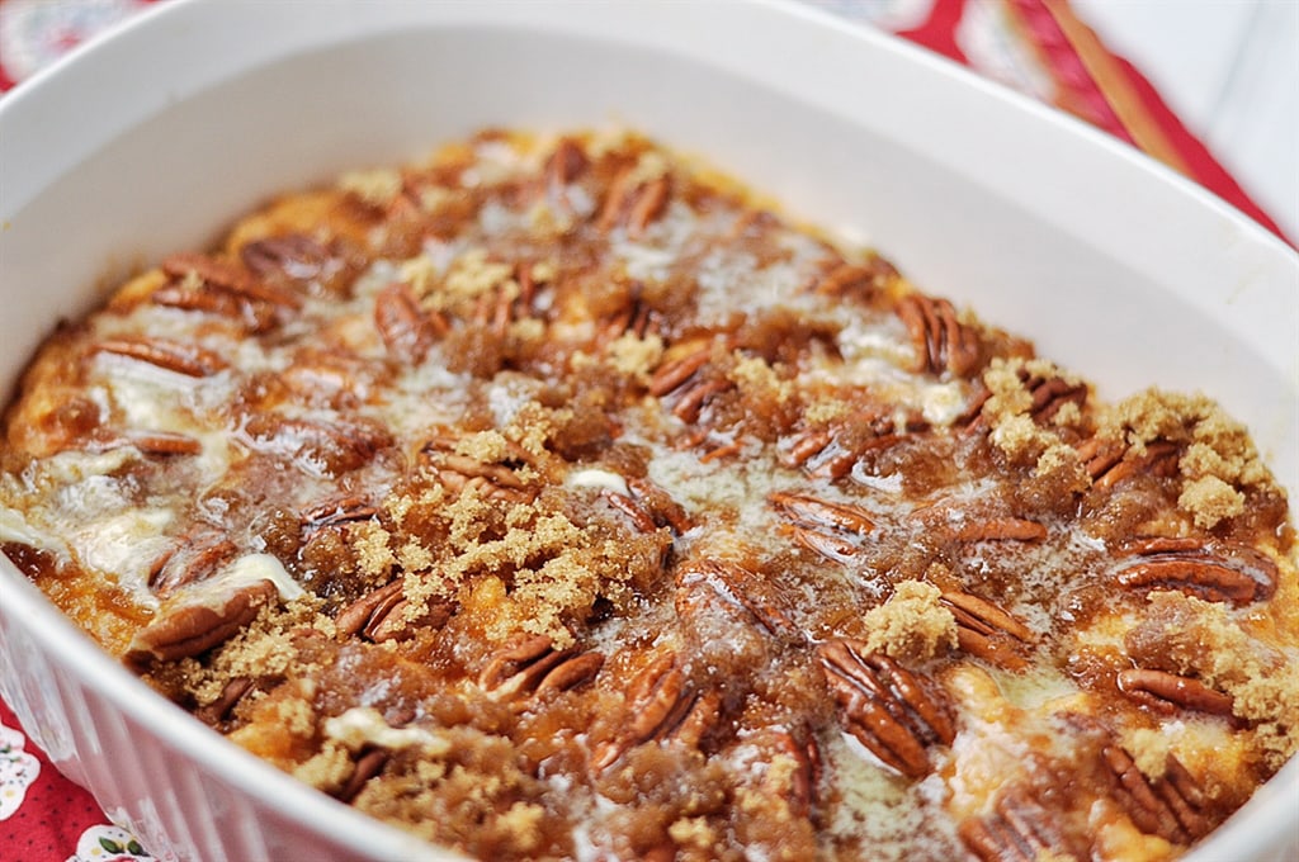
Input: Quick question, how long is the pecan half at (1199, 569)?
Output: 0.030 metres.
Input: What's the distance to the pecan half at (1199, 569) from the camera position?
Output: 0.371 metres.
